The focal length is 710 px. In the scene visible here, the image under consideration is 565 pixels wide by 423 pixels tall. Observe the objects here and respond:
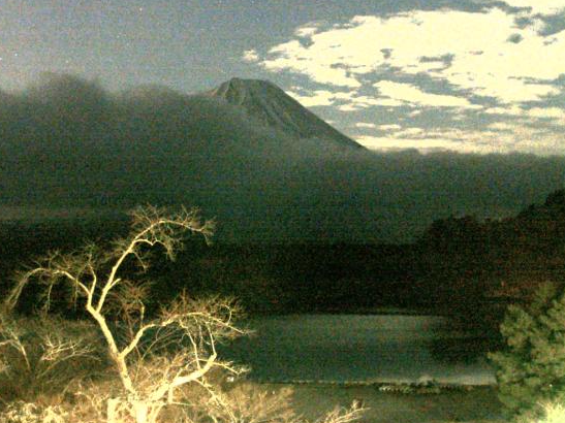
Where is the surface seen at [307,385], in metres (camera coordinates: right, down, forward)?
(1.38, 9.72, 39.32)

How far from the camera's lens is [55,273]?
7.71m

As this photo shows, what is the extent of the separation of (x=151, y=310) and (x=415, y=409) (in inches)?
1160

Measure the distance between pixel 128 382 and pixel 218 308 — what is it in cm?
216

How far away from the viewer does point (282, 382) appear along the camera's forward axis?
40353 mm

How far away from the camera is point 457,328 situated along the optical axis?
7892 centimetres

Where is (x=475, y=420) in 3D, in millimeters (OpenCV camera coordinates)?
(7509, 8138, 27526)

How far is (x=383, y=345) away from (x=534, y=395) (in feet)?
170

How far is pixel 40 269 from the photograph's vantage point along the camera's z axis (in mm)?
7784

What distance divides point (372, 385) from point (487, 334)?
1429 inches

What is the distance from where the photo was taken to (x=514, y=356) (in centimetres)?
2013

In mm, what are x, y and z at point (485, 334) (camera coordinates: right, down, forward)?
(20927, 12707, 72959)

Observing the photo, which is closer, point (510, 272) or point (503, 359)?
point (503, 359)

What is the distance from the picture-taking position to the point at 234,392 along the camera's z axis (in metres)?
19.7

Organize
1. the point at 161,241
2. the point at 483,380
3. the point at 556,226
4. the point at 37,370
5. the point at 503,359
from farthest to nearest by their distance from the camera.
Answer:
the point at 556,226, the point at 483,380, the point at 503,359, the point at 37,370, the point at 161,241

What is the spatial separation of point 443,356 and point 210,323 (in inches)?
2230

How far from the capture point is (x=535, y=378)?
19.1m

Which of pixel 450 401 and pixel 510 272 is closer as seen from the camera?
pixel 450 401

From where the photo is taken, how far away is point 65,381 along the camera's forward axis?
1683 cm

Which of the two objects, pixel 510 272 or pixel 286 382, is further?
pixel 510 272

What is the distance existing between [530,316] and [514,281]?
150 ft

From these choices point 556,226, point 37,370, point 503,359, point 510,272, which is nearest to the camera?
point 37,370

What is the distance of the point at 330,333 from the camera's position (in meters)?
79.2
